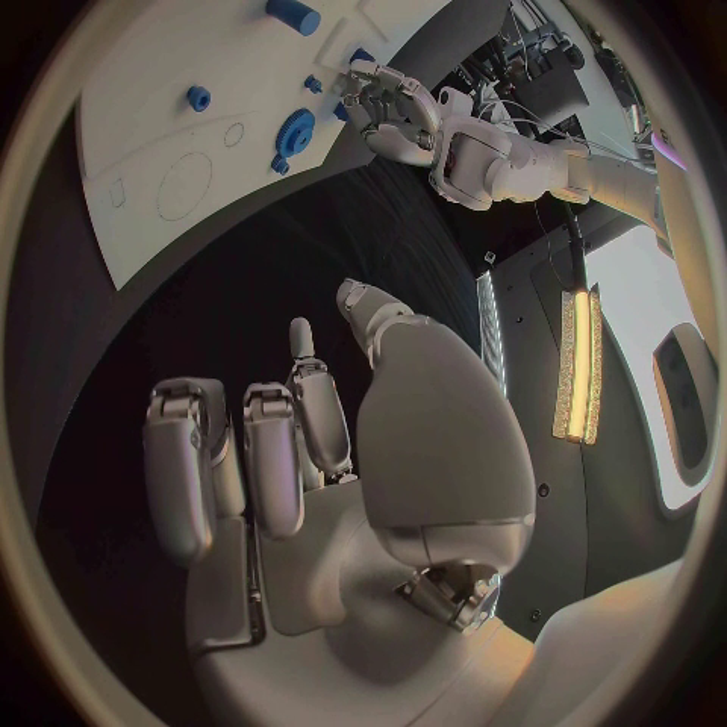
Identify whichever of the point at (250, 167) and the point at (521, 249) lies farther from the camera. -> Comparing the point at (250, 167) with the point at (521, 249), the object at greater depth is the point at (521, 249).
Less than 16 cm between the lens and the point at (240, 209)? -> nope
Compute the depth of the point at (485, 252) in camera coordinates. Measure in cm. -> Measured from the camera, the point at (485, 252) is 236.8 cm away.
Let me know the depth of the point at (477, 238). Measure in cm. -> The point at (477, 238) lies at roughly 231.3 cm from the camera.
